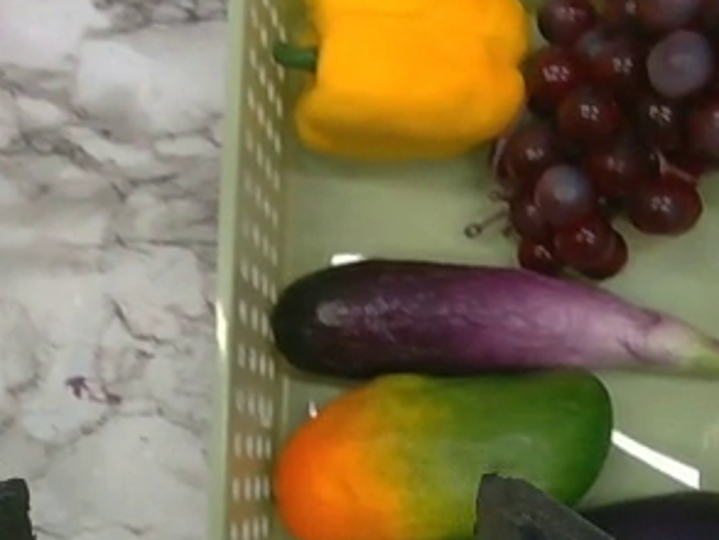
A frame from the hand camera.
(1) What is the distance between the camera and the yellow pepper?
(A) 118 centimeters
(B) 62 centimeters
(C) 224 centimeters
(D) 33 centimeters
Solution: (D)
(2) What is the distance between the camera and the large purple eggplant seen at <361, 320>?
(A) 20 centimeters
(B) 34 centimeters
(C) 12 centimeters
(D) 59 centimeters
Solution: (B)
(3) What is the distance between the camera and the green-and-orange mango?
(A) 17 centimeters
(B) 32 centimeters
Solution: (B)
